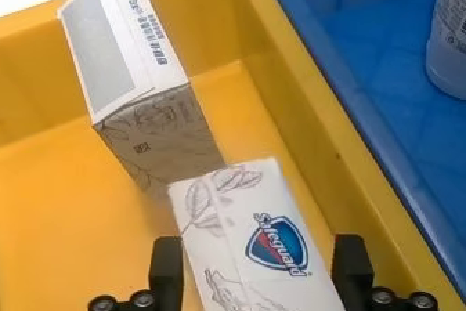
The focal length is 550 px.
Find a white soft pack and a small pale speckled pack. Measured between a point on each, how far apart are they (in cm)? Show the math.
White soft pack: pixel (260, 267), depth ≈ 14.5 cm
Small pale speckled pack: pixel (132, 89), depth ≈ 16.1 cm
Difference in the image plane ≈ 6.3 cm
Depth difference = 16.1 − 14.5 = 1.6 cm
Total distance = √(difference in the image plane² + depth difference²) = √(6.3² + 1.6²) = 6.5 cm
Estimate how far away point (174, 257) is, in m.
0.158
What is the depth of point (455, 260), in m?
0.175
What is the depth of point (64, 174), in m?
0.286
